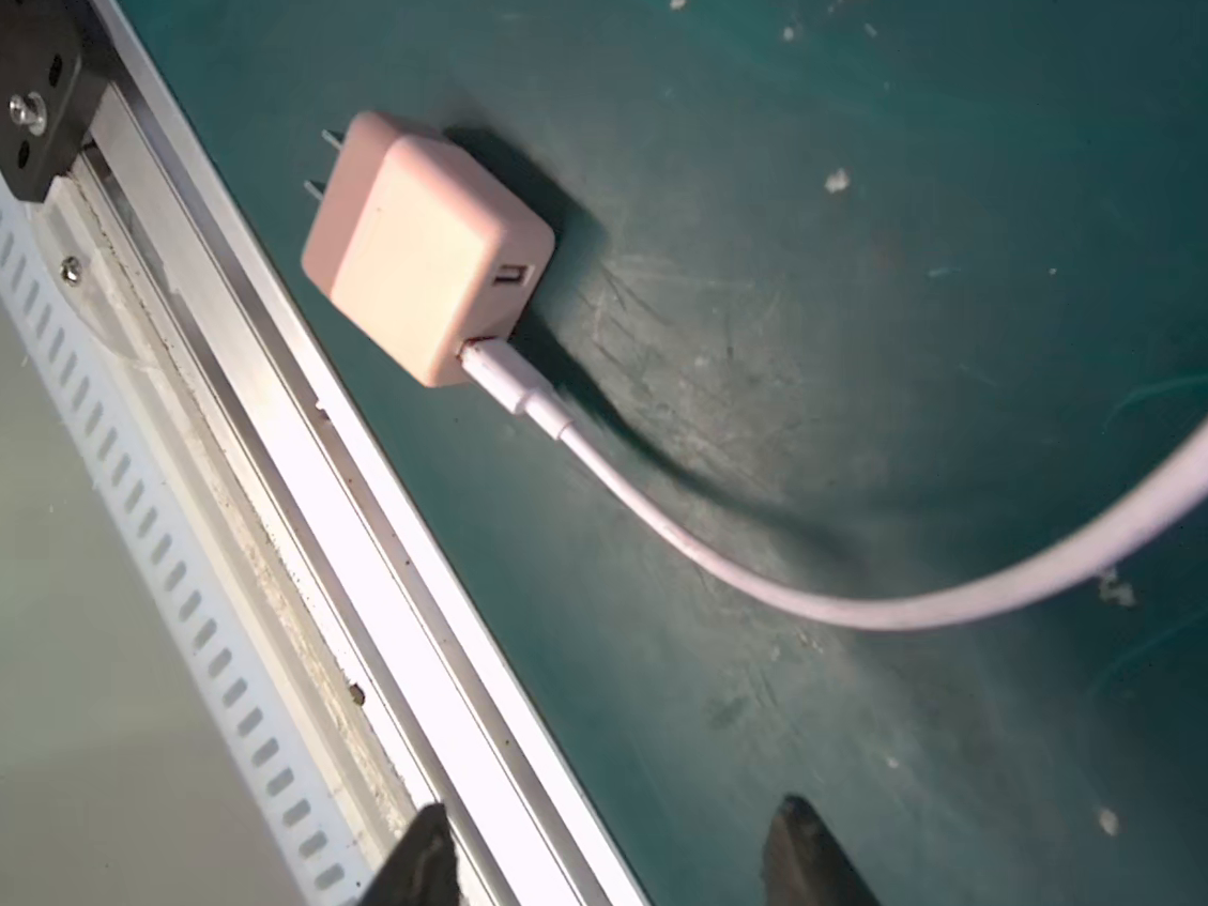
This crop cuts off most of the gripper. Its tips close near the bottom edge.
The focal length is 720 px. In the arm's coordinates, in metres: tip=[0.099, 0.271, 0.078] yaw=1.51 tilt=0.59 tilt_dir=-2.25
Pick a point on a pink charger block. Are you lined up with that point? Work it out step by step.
Pink charger block: at (428, 249)
Going straight down, the gripper lands at: (759, 648)
Gap right in the picture ≈ -0.067 m
Gap up in the picture ≈ 0.080 m
Picture right, in the arm's axes = (cos(yaw), sin(yaw)) = (cos(1.51), sin(1.51)) = (0.061, 0.998)
Picture up, in the arm's axes = (-sin(yaw), cos(yaw)) = (-0.998, 0.061)
Move = gap right · picture right + gap up · picture up = -0.067 · (0.061, 0.998) + 0.080 · (-0.998, 0.061) = (-0.084, -0.062) m
Goal = tip + move = (0.099, 0.271) + (-0.084, -0.062) = (0.015, 0.209) m
Distance to move = √((-0.084)² + (-0.062)²) = 0.104 m
Lined up (within 0.02 m)? 0.104 ≥ 0.02, so no
